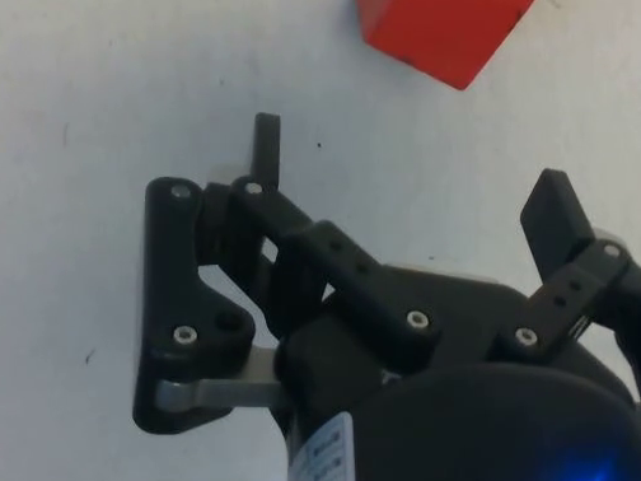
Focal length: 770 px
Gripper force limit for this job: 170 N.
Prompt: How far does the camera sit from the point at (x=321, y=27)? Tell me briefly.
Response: 0.344 m.

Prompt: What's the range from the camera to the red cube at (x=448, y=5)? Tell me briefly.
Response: Roughly 0.284 m from the viewpoint.

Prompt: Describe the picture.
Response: A black robotic gripper with open fingers hovers over a pale surface, with a red block partly visible at the top.

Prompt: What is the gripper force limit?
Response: 170 N

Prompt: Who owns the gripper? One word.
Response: Unknown

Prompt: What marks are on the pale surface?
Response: Small dark specks

